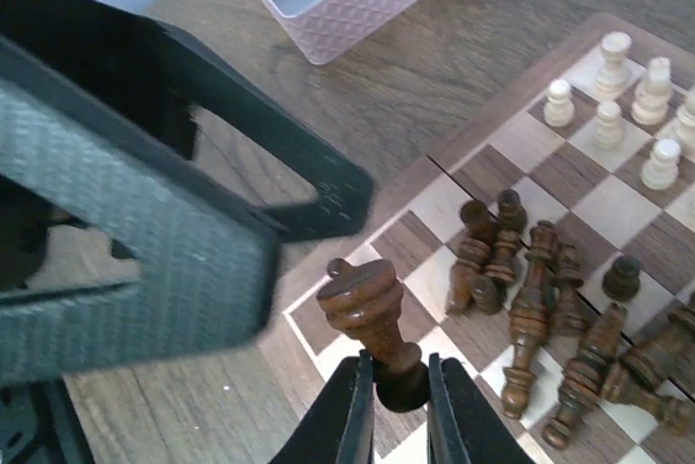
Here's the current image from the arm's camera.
the round-headed dark pawn seen at 622,279 width (real) (inches):
0.6
depth of the board (inches):
7.5
true distance the board seen at 622,459 to the dark brown pawn seen at 584,372 (inches):
1.4
